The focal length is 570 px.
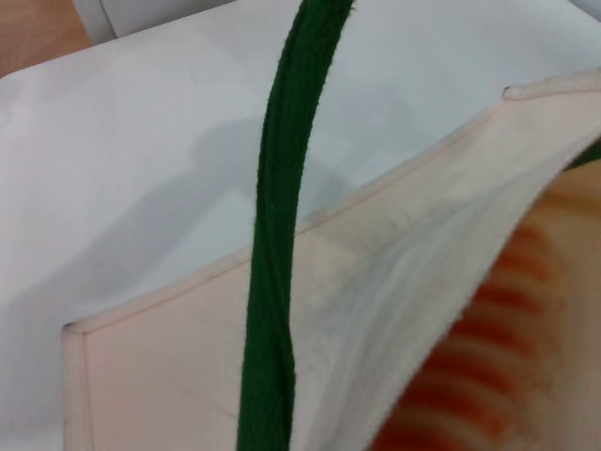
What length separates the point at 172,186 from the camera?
38.4 cm

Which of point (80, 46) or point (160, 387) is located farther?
point (80, 46)

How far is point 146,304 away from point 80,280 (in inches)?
1.99

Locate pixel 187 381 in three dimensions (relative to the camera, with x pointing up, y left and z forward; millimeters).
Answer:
(-77, 59, 282)

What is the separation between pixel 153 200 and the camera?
0.38 m

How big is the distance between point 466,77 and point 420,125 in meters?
0.06

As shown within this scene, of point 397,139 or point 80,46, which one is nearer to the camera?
point 397,139

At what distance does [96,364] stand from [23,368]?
0.04m

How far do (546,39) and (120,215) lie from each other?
0.33 meters

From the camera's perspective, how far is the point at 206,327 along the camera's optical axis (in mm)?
303

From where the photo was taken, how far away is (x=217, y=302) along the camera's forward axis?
0.31 m

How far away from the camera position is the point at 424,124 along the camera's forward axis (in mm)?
381

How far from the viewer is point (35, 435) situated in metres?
0.28

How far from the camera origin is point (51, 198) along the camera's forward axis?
39.8cm

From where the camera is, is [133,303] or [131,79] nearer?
[133,303]

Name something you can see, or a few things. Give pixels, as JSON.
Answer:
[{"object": "fabric wall", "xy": [393, 282]}, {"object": "bread", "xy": [489, 375]}]

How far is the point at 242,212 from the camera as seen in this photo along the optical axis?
13.88 inches

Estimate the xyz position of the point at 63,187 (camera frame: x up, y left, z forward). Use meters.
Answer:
(0.028, 0.172, 0.404)
